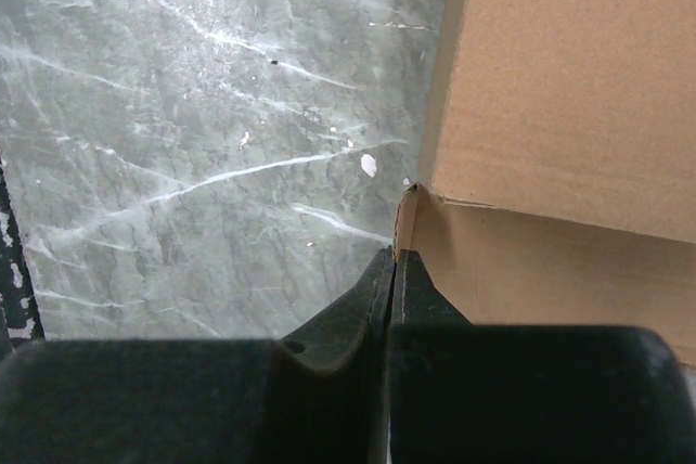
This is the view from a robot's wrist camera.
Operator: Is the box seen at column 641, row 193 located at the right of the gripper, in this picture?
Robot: Yes.
